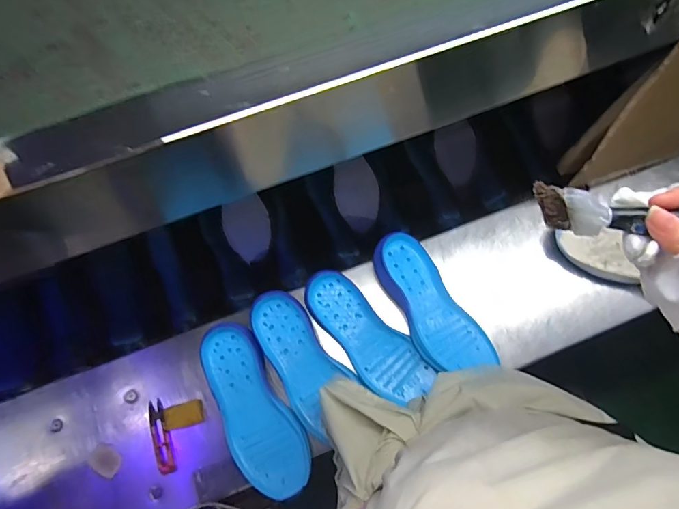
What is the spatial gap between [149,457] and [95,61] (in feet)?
1.729

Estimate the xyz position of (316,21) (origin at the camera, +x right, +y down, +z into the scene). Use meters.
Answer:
(-0.015, -0.166, 0.319)

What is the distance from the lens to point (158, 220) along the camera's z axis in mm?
771

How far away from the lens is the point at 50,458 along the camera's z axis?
0.649 meters

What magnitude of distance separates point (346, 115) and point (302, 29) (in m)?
0.343

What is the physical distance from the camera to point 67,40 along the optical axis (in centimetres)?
33.1

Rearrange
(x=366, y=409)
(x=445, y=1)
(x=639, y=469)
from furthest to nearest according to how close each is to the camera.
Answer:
(x=366, y=409)
(x=445, y=1)
(x=639, y=469)

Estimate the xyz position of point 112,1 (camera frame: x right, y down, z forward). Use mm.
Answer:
(-163, -184, 342)

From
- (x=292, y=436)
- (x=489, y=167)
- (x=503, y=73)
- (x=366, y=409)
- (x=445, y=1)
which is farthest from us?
(x=489, y=167)

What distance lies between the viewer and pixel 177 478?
0.626 meters

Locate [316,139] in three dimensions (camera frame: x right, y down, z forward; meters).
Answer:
(-0.031, -0.170, 0.657)

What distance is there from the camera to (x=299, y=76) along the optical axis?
29.9 cm

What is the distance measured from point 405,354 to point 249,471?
0.860 feet

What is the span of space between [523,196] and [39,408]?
83.4 cm

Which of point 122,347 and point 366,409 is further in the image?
point 122,347

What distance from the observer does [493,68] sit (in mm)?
700

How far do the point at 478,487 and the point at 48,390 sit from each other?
2.153ft

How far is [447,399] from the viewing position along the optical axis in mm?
469

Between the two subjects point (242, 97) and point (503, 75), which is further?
point (503, 75)

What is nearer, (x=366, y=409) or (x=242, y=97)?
(x=242, y=97)

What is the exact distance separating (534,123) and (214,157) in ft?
1.828

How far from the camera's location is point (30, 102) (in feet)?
1.038

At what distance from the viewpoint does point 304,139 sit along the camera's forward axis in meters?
0.653
